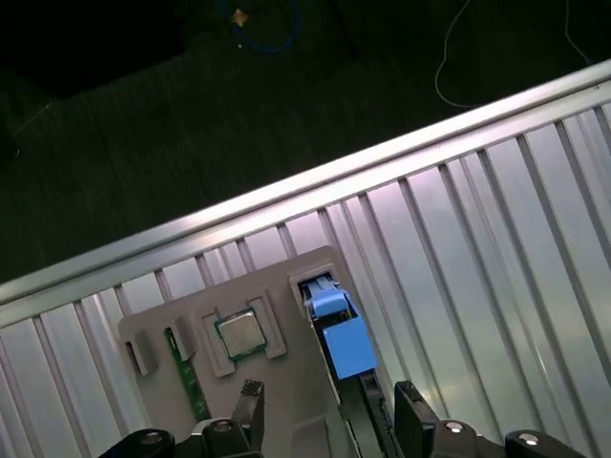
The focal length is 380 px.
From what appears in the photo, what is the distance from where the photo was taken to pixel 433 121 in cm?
118.5

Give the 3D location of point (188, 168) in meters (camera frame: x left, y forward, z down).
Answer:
(0.359, 1.155, -0.199)

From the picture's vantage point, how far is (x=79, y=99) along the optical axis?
115.1cm

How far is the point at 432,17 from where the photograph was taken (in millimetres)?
1198

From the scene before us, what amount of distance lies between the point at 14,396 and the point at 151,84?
41.02 inches

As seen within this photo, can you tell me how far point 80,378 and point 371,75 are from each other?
1127mm

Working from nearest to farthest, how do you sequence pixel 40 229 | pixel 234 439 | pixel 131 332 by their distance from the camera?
1. pixel 234 439
2. pixel 131 332
3. pixel 40 229

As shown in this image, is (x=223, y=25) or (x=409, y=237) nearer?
(x=409, y=237)

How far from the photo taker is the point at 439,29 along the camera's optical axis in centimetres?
119.7

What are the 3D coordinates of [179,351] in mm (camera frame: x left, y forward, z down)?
(106, 314, 99)

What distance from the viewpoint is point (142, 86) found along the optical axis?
1.16 meters

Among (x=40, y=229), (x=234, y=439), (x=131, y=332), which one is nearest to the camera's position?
(x=234, y=439)

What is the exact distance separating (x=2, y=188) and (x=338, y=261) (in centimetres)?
127.0

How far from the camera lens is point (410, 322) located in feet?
1.14

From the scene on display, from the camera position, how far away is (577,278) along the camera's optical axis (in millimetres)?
348

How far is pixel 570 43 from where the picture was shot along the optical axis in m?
1.21

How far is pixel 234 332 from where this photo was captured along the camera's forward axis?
0.32m

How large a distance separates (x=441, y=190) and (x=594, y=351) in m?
0.21

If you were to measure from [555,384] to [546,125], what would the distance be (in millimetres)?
241

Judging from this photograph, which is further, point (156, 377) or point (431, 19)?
point (431, 19)

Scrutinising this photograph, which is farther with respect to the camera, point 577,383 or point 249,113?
point 249,113

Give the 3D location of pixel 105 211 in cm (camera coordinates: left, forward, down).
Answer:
(61.5, 115.2, -6.7)

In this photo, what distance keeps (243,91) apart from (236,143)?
166mm
